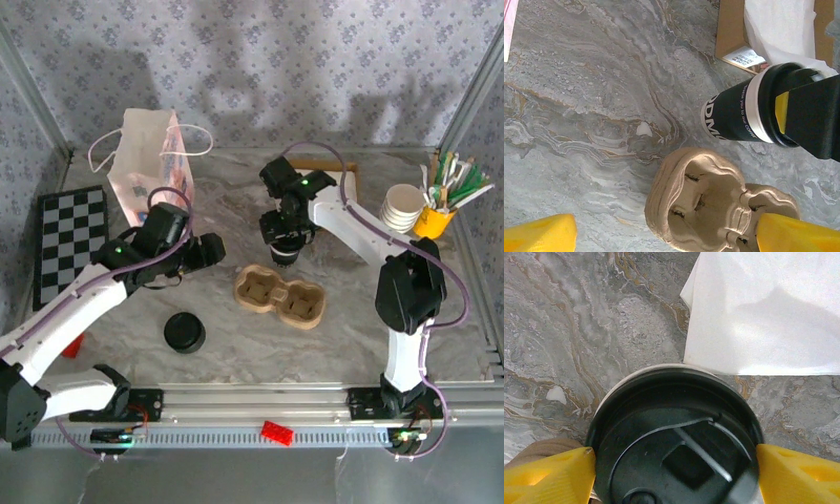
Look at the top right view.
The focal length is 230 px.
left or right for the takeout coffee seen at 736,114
right
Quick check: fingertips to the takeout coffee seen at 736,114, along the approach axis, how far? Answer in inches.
6.9
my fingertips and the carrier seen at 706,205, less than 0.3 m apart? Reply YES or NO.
YES
